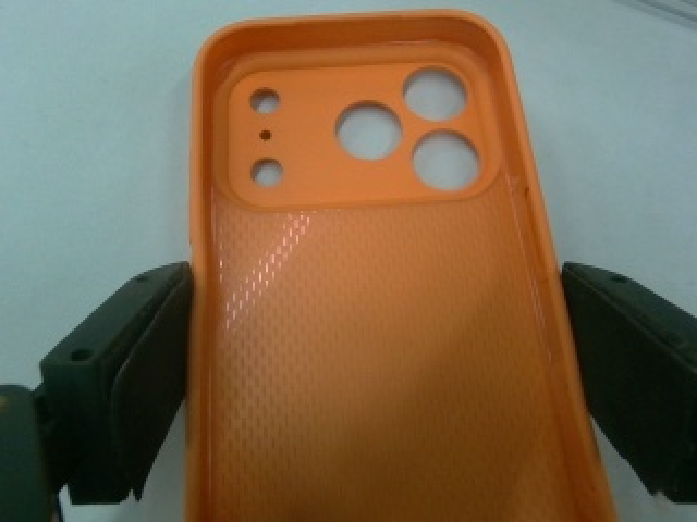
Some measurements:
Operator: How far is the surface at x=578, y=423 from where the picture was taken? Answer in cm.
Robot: Approximately 8 centimetres.
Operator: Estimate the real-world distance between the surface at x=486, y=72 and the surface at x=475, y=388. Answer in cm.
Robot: Approximately 7 centimetres.
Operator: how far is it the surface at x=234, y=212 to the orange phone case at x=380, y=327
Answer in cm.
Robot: Approximately 4 centimetres.
